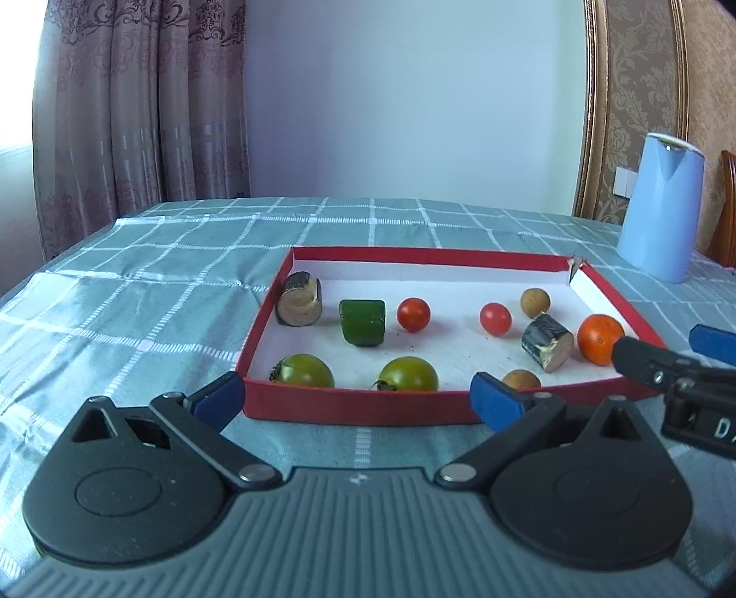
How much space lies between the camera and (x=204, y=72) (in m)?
0.939

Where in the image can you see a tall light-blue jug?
[658, 207]

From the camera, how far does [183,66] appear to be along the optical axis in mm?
777

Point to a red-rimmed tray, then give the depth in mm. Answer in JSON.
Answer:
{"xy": [350, 407], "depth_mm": 174}

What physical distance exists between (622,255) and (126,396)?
0.684m

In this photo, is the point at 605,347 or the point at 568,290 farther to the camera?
the point at 568,290

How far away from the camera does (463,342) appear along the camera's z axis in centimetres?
25.7

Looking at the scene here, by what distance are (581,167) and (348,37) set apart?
882 mm

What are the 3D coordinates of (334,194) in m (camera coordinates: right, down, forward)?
(-0.088, -0.361, 1.244)

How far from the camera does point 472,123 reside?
0.989 metres

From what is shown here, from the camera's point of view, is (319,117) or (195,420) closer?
(195,420)

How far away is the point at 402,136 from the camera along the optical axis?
108.0 centimetres

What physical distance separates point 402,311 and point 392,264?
0.292 feet

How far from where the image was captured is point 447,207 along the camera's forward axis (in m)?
0.621

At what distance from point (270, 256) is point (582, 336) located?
1.105 feet

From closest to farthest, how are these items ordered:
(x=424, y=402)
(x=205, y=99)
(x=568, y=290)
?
(x=424, y=402)
(x=568, y=290)
(x=205, y=99)

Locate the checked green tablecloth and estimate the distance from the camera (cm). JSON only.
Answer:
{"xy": [138, 285], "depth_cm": 32.2}

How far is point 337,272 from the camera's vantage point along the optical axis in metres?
0.339

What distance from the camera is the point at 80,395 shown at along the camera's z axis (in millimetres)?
178

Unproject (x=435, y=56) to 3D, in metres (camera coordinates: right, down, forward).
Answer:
(0.254, -0.772, 0.917)
